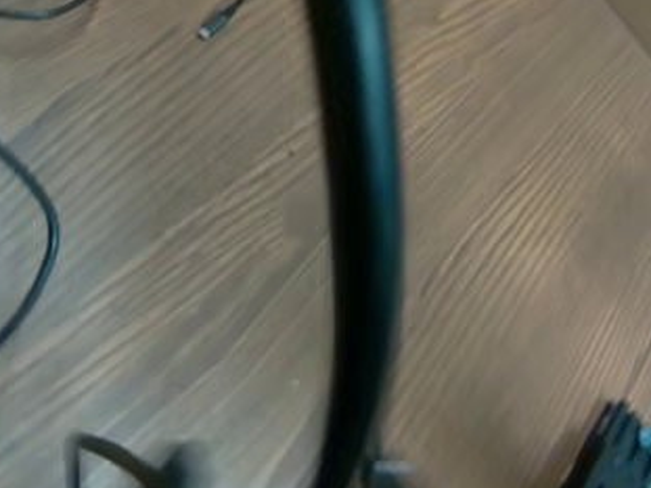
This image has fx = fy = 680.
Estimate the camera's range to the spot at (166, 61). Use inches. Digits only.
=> 20.0
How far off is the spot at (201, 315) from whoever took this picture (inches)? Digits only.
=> 18.4
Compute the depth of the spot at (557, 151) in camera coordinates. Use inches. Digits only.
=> 27.6
